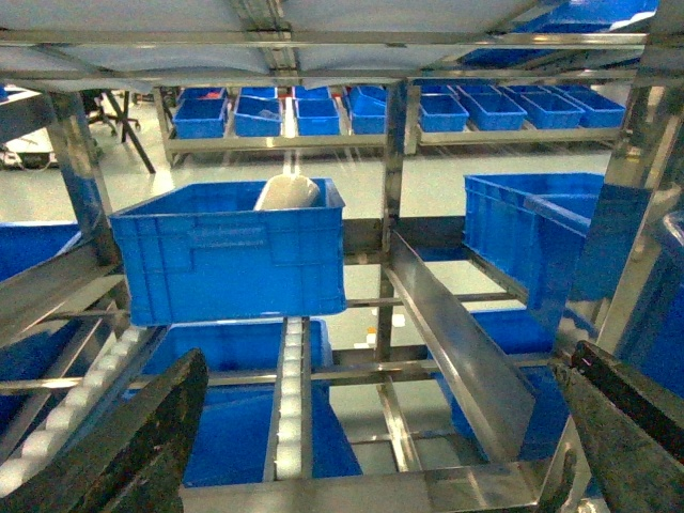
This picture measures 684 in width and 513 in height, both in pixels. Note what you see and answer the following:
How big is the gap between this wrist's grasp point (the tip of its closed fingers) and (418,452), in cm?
101.3

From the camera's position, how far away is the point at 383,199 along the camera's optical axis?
1.01 meters

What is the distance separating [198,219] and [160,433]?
52.7 cm

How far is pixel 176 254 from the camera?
0.59 m

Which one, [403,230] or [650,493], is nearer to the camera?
[650,493]

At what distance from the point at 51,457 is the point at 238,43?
41.8 centimetres

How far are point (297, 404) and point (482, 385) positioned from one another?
0.20m

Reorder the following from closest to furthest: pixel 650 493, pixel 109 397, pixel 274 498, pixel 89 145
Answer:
pixel 650 493, pixel 274 498, pixel 109 397, pixel 89 145

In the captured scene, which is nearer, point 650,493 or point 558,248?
point 650,493

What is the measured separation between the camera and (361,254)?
1.01m

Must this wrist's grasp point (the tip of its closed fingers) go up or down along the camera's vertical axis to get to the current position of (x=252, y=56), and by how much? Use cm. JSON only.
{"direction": "up", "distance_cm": 26.7}

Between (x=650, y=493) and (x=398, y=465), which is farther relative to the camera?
(x=398, y=465)

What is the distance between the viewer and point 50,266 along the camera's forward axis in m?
0.78

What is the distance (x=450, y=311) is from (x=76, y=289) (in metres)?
0.71

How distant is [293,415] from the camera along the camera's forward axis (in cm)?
44.9

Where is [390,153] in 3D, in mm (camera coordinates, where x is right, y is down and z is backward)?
(85, -250, -954)

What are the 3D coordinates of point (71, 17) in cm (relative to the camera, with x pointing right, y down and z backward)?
(-21.5, -19.1, -33.0)

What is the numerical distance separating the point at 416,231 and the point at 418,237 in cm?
1.6

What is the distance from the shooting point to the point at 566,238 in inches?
21.07

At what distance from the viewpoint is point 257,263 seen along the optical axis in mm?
601

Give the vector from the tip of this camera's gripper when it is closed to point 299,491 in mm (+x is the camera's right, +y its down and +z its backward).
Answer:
(-51, 162, -254)

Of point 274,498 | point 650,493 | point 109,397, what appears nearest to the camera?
point 650,493

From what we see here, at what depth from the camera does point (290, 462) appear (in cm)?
38.7

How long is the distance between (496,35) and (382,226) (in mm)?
601

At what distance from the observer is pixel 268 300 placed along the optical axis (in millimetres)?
623

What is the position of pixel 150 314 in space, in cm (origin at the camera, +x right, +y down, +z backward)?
(-28.6, 6.9, -61.3)

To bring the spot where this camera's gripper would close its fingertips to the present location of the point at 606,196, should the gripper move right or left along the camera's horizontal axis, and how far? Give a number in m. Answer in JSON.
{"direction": "right", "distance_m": 0.138}
